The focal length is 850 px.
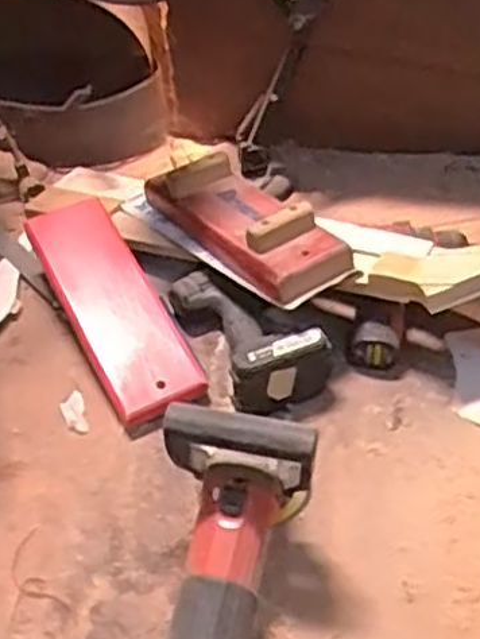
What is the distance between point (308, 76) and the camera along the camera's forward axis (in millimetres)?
1079

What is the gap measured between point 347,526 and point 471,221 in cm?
49.7

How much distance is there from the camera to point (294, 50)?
3.371 feet

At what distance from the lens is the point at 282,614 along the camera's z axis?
0.736 m

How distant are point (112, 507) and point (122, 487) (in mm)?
26

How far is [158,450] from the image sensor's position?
2.799 feet

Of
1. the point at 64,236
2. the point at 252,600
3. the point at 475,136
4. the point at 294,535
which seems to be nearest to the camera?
the point at 252,600

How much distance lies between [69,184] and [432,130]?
1.657 ft

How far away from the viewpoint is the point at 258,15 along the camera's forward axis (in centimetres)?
100.2

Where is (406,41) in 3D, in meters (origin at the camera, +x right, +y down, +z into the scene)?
(0.207, -0.347, 1.032)

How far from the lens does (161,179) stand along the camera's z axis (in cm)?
103.2

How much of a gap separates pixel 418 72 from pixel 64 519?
700 mm

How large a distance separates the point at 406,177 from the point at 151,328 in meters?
0.457

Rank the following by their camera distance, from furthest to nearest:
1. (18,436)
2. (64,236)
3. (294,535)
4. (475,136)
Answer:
(475,136), (64,236), (18,436), (294,535)

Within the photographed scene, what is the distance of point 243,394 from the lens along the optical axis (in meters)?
0.842

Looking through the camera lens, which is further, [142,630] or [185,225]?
[185,225]

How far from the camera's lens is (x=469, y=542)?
0.774 metres

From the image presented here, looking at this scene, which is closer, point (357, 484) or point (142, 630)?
point (142, 630)

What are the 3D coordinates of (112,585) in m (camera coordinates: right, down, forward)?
(-0.112, 0.233, 0.758)

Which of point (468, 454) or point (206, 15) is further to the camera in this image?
point (206, 15)

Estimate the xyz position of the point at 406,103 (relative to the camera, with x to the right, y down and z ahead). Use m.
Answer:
(0.226, -0.293, 1.127)

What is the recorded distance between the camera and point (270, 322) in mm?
953

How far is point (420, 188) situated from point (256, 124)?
0.247m
